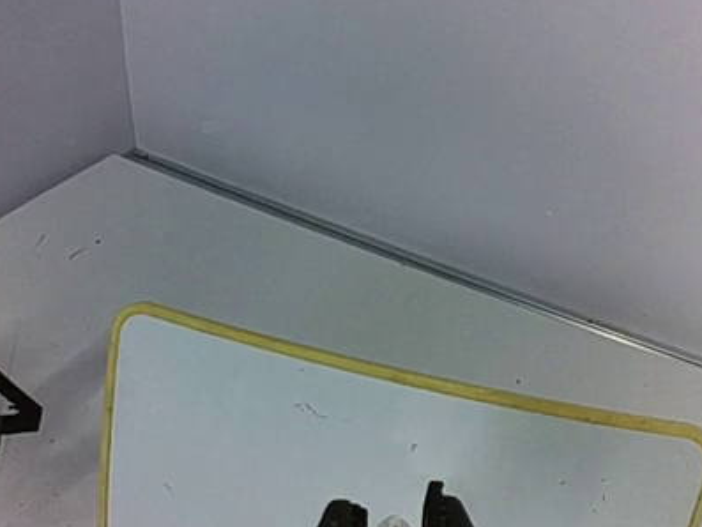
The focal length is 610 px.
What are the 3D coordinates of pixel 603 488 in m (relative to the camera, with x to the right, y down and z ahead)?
(0.111, 0.103, 0.245)

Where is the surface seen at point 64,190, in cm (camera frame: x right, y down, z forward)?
(-38.7, -9.3, 75.6)

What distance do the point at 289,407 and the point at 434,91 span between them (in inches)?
15.84

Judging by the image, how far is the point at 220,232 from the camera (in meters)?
0.690

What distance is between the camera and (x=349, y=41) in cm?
60.5

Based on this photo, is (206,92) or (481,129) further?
(206,92)

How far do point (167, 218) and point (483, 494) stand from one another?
0.555 m

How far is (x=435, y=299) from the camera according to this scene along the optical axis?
0.609 metres

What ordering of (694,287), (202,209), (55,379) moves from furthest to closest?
(202,209) > (694,287) > (55,379)

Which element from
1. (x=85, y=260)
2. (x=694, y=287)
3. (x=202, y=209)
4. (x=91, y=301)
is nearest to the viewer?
(x=694, y=287)

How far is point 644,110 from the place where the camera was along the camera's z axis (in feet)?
1.564

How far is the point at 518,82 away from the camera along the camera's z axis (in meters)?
0.529

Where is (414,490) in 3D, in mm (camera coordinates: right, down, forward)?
(28, 105, 266)

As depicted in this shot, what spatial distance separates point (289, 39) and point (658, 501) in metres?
0.579

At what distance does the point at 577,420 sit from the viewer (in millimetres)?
246

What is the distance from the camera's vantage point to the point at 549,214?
22.95 inches

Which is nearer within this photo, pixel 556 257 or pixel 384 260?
pixel 556 257

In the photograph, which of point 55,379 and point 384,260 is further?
point 384,260

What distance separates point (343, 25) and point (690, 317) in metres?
0.467

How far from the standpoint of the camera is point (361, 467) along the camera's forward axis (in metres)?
0.271

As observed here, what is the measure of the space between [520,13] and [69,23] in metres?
0.572

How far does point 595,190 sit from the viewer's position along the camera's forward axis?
1.777 feet

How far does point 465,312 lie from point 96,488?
37.5 cm
